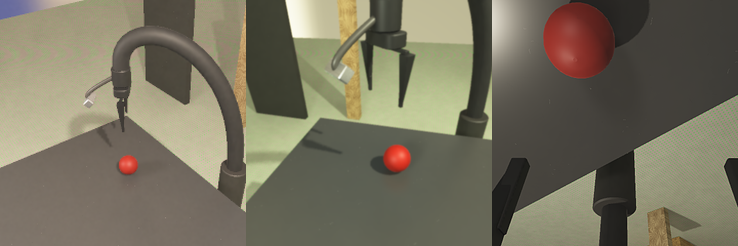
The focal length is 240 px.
measured depth of the surface at column 684, row 33 = 263 millimetres
the surface at column 627, row 25 to the ball @ column 578, row 40 depth separation = 53 millimetres
camera depth of the surface at column 663, row 215 = 1907 millimetres
